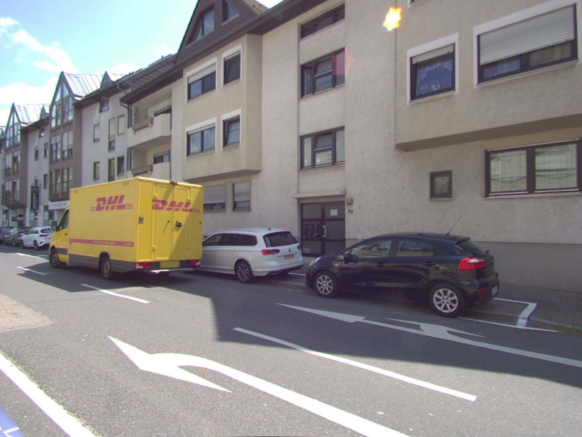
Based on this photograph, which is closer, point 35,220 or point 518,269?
point 518,269

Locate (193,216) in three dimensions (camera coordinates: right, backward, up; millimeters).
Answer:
(-2757, -10047, 54)

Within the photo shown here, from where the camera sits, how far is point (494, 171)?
10.0 meters

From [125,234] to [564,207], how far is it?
10.6 metres

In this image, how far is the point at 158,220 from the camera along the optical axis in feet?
30.2

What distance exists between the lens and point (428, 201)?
1080 cm

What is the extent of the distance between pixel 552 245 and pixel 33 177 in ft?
132

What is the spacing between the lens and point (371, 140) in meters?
12.0

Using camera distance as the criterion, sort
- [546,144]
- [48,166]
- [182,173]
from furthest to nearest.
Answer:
1. [48,166]
2. [182,173]
3. [546,144]

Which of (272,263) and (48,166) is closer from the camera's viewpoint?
(272,263)

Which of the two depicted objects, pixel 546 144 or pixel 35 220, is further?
pixel 35 220

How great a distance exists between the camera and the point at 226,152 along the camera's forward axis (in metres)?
16.0

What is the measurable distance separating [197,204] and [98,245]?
9.89 ft

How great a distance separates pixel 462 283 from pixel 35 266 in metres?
14.3

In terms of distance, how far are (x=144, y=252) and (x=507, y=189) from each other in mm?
9497

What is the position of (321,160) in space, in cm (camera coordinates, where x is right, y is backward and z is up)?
(126, -1520, 235)

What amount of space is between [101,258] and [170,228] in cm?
248

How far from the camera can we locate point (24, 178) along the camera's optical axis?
34.6 meters

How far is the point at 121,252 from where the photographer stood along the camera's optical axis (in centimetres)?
915

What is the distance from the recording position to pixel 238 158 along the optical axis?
1548 cm

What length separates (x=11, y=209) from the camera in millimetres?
37382

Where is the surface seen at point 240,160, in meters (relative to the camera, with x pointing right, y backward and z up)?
(-2.16, -15.34, 2.38)

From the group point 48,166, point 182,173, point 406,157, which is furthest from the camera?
point 48,166
